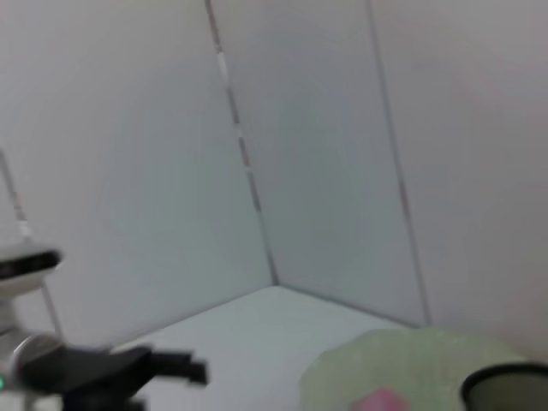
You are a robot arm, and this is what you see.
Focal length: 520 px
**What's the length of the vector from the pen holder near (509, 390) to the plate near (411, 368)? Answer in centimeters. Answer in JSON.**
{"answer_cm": 19.5}

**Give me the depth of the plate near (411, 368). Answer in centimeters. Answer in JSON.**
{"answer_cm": 58.1}

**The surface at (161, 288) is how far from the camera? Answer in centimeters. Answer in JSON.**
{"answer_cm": 94.4}

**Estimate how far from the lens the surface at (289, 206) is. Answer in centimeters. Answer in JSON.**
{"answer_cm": 90.8}

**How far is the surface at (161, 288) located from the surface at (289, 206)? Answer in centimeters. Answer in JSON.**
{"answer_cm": 27.8}

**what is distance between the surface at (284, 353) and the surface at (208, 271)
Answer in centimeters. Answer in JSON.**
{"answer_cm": 30.2}

